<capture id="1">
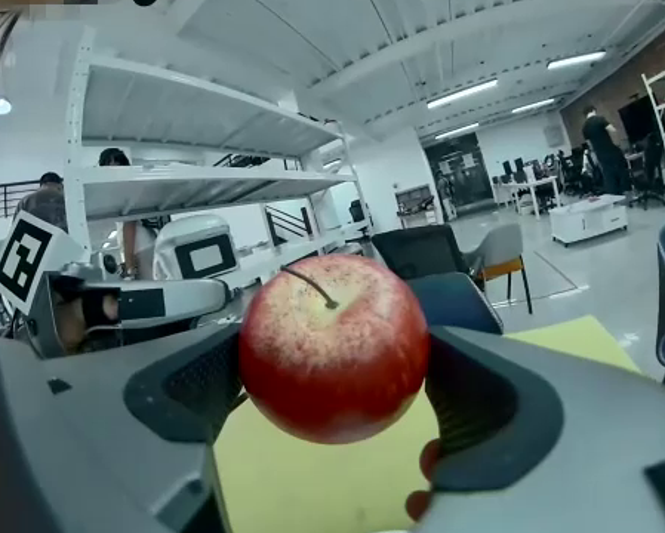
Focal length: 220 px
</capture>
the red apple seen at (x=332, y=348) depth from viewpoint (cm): 7.0
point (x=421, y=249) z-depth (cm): 114.6
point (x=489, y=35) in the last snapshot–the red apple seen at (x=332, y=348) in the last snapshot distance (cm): 388.3
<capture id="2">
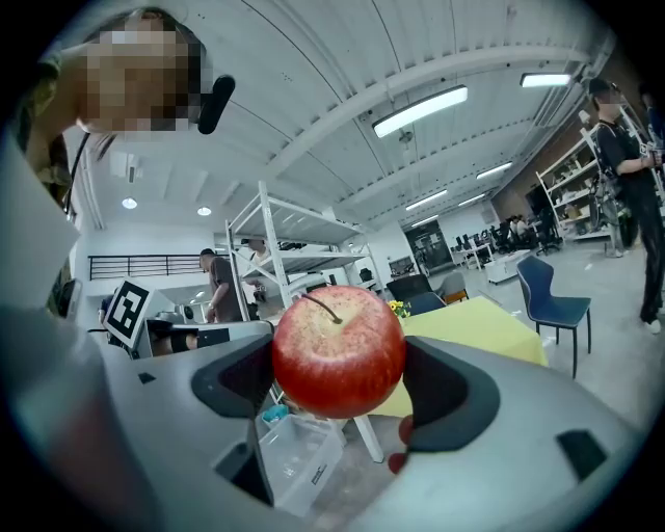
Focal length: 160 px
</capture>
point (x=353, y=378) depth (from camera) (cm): 5.8
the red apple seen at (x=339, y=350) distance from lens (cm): 6.4
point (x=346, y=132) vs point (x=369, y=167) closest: point (x=346, y=132)
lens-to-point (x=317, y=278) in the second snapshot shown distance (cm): 138.1
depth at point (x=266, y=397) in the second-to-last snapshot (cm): 7.6
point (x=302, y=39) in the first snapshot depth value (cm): 148.7
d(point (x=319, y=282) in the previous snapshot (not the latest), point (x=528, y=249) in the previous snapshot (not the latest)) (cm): 362.5
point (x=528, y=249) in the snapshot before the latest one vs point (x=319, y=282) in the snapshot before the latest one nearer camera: point (x=319, y=282) in the snapshot before the latest one
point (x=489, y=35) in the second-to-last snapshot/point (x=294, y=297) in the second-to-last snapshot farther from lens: point (x=489, y=35) in the second-to-last snapshot
